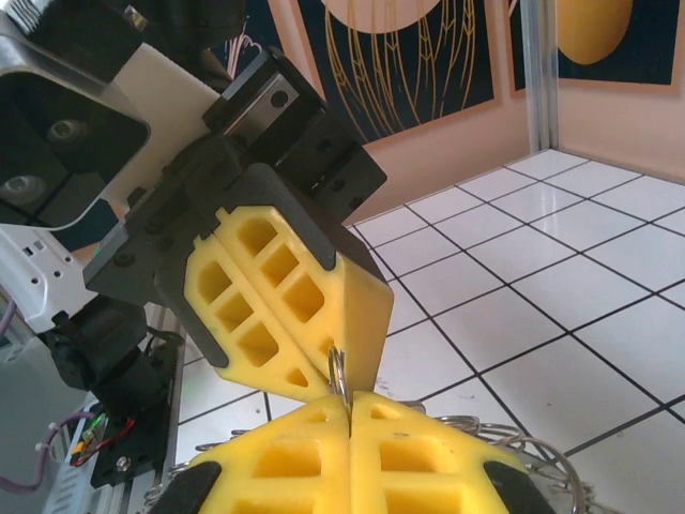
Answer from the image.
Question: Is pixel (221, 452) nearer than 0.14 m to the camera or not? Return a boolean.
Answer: True

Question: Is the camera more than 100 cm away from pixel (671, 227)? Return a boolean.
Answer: False

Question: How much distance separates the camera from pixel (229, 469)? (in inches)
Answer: That's 2.4 in.

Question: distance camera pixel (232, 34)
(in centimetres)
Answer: It's 18.2 cm away.

